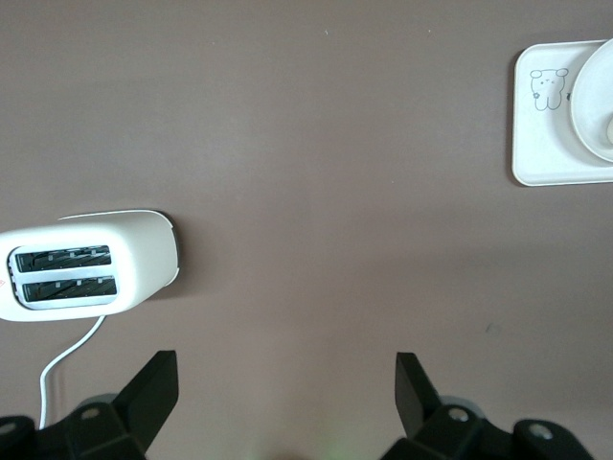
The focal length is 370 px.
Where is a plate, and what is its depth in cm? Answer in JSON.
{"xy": [592, 90], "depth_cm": 59.1}
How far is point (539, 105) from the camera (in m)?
0.595
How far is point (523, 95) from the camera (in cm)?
59.3
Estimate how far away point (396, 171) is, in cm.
61.6
